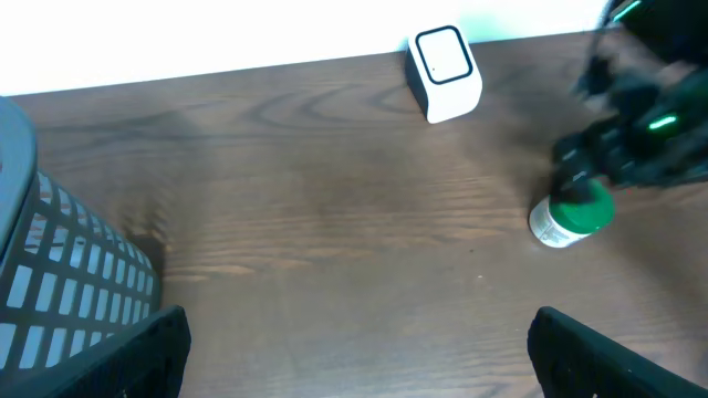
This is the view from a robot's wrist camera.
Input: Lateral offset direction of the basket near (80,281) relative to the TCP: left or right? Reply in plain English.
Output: Going by the photo, left.
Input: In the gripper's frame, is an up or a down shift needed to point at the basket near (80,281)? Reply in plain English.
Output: Move down.
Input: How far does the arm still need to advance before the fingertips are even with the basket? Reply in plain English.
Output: 15.8cm along the approach axis.
